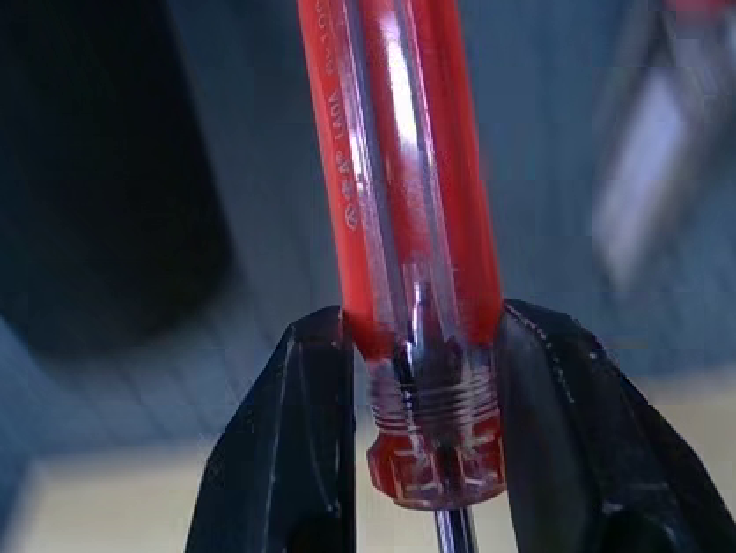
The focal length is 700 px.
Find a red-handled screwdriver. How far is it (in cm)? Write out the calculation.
Position in the image: (398, 192)
Edges: (340, 279), (493, 256)
Apparent span = √((493 − 340)² + (279 − 256)²) = 155 px
True span ≈ 2.3 cm
Distance = focal length × true span / apparent span = 700 × 2.3 / 155 = 10.4 cm
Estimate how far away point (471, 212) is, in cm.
10.1
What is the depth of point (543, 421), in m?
0.078
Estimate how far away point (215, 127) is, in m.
0.227
